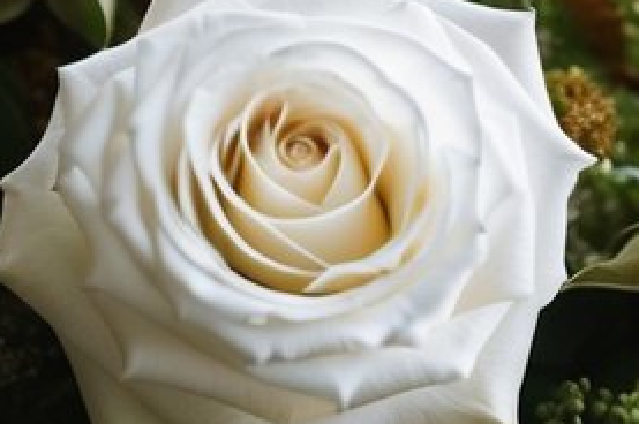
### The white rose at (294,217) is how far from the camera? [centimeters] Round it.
The white rose at (294,217) sits about 71 centimetres away.

